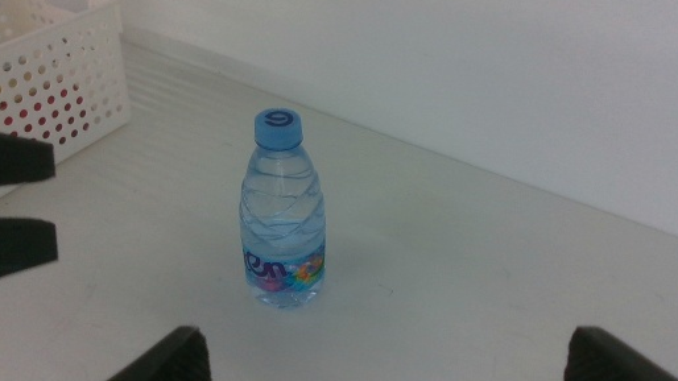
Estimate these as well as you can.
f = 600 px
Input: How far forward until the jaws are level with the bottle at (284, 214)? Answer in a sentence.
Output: Projected onto the approach axis, the distance from the fingertips to the bottle at (284, 214) comes to 11.5 in.
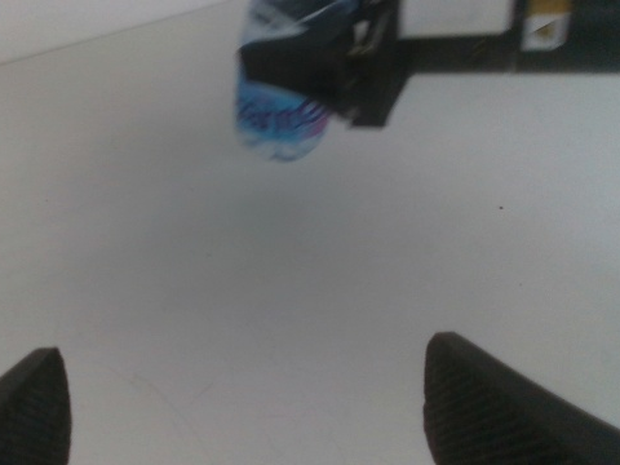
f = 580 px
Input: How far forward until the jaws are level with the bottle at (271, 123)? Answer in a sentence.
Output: Projected onto the approach axis, the distance from the fingertips to the bottle at (271, 123) comes to 9.3 in.
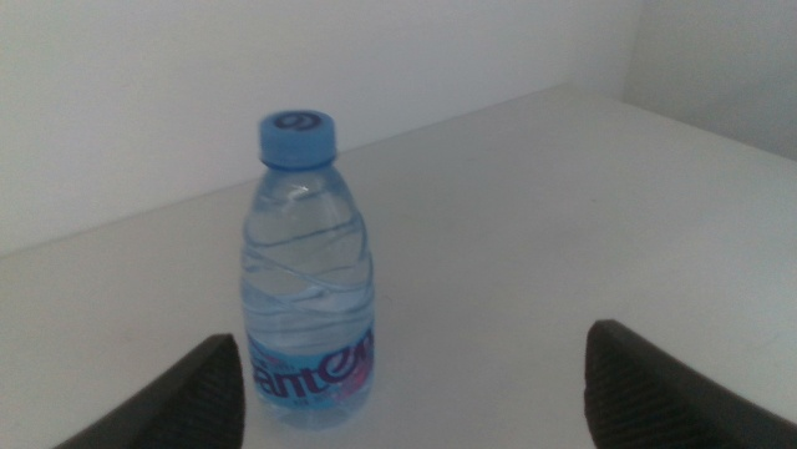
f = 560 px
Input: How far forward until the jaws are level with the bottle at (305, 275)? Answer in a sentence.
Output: Projected onto the approach axis, the distance from the fingertips to the bottle at (305, 275) comes to 4.5 in.
